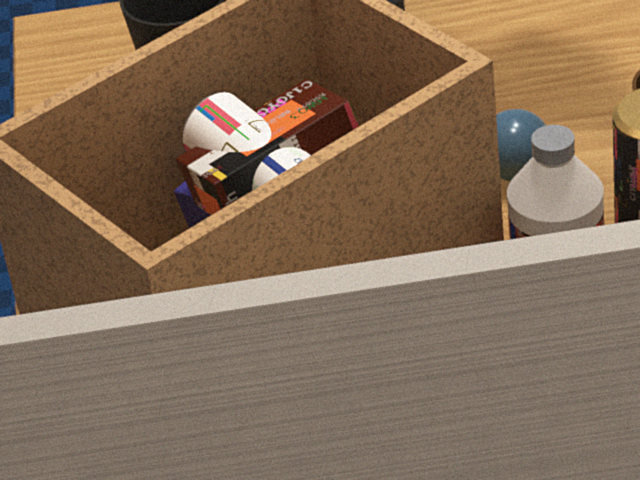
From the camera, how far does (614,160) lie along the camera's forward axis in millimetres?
1614

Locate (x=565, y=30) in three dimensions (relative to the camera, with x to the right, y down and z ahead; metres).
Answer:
(0.215, -0.183, 1.890)

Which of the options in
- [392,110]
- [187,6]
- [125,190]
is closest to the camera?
[392,110]

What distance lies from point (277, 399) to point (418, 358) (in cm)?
7.3

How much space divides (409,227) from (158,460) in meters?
0.466

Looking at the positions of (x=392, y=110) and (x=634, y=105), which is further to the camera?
(x=634, y=105)

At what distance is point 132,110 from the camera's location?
1.551 m

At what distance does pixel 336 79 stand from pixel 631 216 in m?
0.246

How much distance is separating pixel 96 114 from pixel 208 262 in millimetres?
193

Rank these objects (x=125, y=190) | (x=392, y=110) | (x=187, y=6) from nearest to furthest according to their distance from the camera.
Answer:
(x=392, y=110) < (x=125, y=190) < (x=187, y=6)

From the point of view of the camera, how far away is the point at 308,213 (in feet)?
4.704

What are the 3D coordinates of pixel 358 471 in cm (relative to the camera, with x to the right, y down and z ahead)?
(2.0, 11.9, 110.6)

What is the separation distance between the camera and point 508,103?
181.7 centimetres

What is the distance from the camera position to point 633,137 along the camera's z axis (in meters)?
1.574

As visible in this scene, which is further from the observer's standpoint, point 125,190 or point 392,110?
point 125,190

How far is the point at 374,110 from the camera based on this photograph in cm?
162.4

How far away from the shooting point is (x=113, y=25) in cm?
196.8

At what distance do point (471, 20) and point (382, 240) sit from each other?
0.469 metres

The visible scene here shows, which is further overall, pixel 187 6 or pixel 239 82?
pixel 187 6

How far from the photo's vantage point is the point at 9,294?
3099 mm

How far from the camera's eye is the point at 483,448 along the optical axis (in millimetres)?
1106

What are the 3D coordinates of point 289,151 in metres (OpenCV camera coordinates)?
(-0.021, -0.062, 1.509)

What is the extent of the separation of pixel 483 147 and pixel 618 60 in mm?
361
